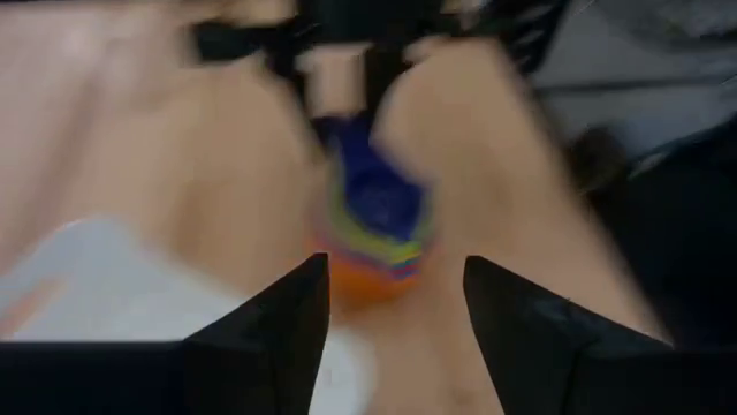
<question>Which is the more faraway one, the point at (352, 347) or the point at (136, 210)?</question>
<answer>the point at (136, 210)</answer>
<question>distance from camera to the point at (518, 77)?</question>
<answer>15.4 in</answer>
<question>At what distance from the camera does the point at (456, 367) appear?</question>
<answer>9.2 in</answer>
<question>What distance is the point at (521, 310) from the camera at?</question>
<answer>3.0 in</answer>
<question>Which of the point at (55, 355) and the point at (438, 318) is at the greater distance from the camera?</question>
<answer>the point at (438, 318)</answer>
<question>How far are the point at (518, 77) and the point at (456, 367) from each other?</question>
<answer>12.0 in</answer>
